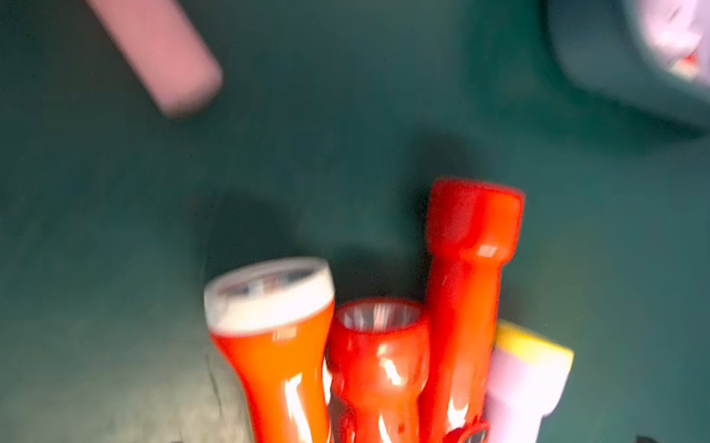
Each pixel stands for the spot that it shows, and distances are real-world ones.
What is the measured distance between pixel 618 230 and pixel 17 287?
0.324 m

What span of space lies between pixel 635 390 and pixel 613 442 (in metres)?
0.037

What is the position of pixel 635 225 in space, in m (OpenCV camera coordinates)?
(0.203, 0.003, 0.291)

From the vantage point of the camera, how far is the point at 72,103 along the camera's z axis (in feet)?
0.580

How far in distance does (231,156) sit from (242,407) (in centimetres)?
10.4

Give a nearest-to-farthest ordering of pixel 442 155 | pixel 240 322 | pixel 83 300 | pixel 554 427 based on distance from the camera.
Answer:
pixel 240 322 < pixel 83 300 < pixel 442 155 < pixel 554 427

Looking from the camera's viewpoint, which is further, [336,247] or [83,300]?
[336,247]

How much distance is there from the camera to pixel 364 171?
0.716 ft

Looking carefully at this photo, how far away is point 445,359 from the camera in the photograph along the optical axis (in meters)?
0.199

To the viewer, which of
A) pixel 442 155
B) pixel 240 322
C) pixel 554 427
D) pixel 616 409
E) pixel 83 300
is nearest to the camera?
pixel 240 322

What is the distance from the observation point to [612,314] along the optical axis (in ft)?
0.940

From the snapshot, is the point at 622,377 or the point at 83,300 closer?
the point at 83,300

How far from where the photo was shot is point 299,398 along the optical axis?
0.168 meters

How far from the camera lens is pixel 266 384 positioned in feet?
0.538

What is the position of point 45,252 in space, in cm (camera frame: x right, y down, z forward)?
(-11.3, 1.0, 17.8)

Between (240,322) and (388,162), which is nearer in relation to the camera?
(240,322)

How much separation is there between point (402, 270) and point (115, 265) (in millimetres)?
127

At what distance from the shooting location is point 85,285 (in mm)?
183

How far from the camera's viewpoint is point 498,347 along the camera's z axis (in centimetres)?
21.5

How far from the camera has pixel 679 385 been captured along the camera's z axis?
0.317 m

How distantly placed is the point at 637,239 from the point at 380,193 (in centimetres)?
20.4

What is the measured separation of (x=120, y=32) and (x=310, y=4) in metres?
0.082

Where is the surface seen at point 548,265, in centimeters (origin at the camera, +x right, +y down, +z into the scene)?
(12.3, 2.6, 26.4)
